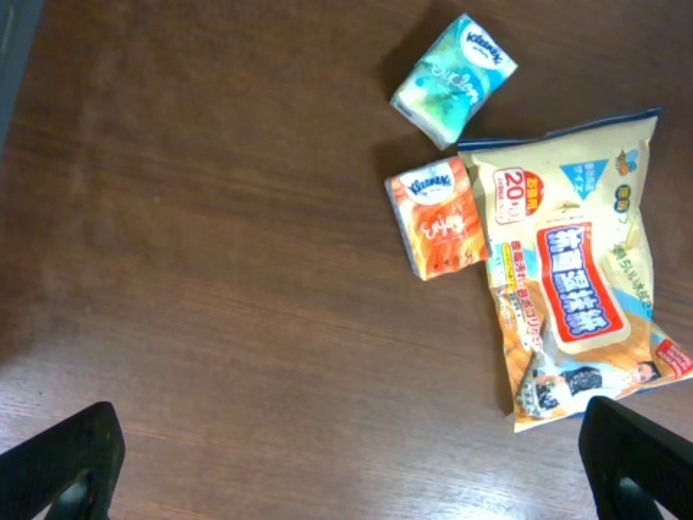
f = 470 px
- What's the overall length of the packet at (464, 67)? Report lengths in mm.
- It's 76 mm long.
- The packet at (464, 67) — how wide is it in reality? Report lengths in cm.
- I'd estimate 5.2 cm.
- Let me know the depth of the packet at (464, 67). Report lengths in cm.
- 31.5 cm from the camera.
